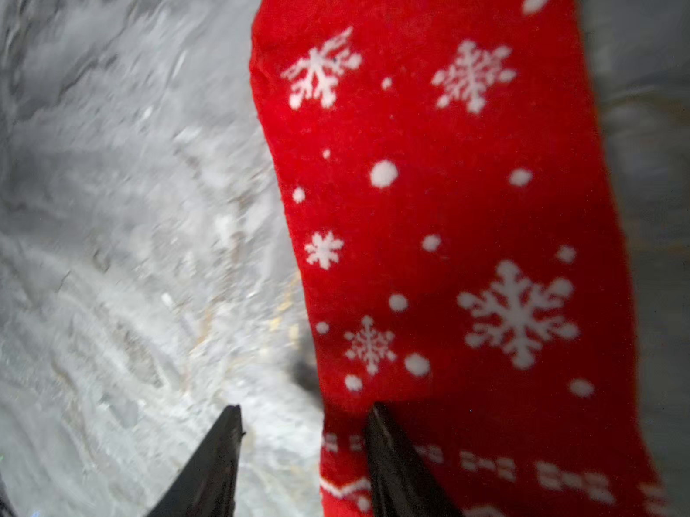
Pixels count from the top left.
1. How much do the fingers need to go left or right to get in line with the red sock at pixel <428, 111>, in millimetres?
Should be 31 millimetres right.
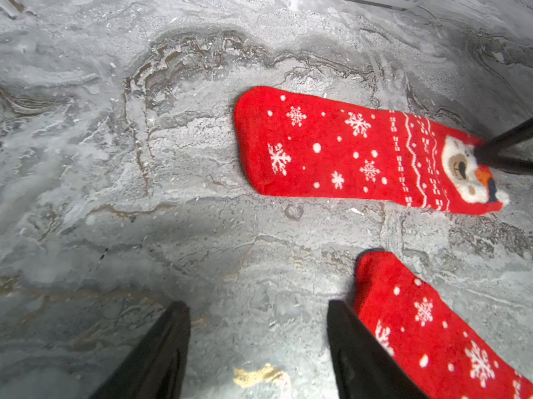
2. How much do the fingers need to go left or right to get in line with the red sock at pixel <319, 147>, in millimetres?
Should be 46 millimetres right.
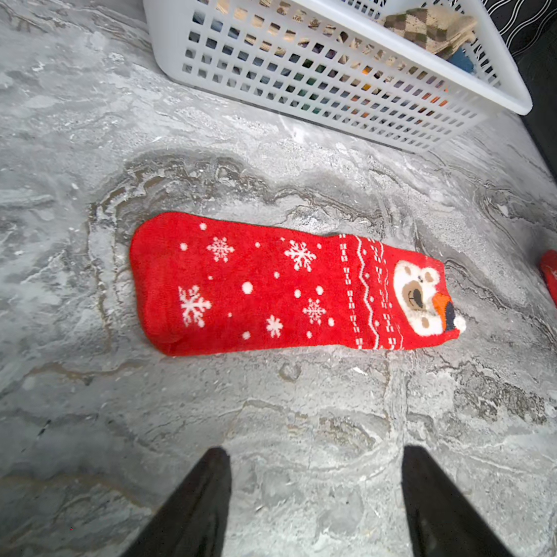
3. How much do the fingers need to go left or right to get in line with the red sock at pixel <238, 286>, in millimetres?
Should be 50 millimetres left.
